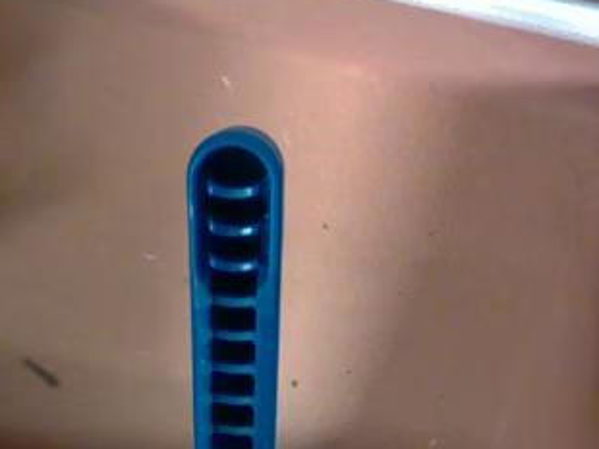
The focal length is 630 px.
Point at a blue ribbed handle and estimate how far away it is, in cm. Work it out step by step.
Position in the image: (236, 161)
Opposite edges: (196, 390), (277, 390)
Span in pixels = 277 - 196 = 81 px
Actual span ≈ 1.0 cm
Distance from the camera = focal length × actual span / span in pixels = 630 × 1.0 / 81 = 7.8 cm
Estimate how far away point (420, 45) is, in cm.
16.2
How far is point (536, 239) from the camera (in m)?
0.199
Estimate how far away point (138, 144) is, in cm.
20.2
